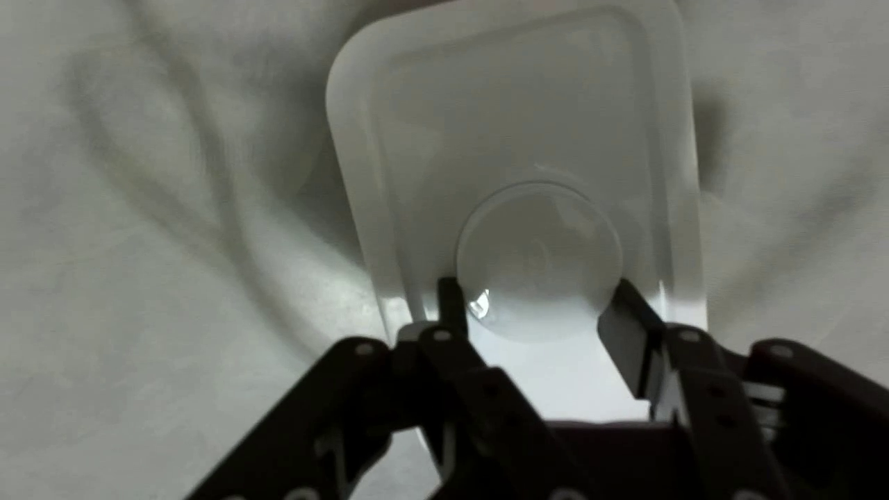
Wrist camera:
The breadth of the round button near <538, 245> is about 50 millimeters.
